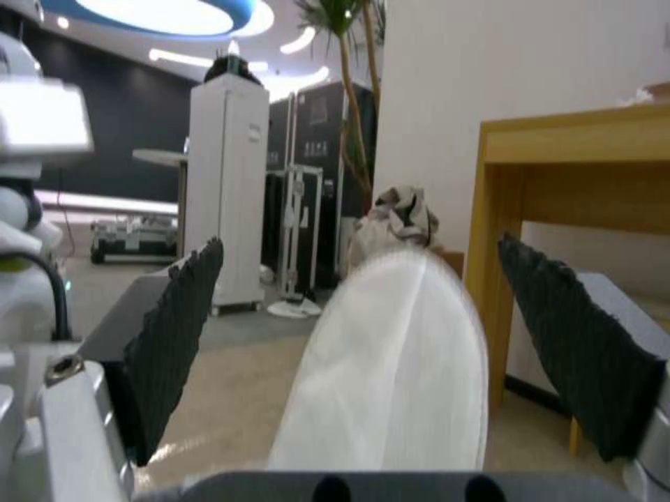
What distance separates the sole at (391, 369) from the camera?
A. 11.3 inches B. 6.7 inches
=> B.
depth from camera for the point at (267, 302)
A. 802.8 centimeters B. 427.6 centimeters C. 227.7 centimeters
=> C.
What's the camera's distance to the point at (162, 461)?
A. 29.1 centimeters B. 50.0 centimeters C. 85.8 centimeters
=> C.
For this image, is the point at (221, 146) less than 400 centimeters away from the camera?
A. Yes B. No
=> A.
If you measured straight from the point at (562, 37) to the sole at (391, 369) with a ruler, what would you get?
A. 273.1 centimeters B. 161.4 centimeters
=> B.
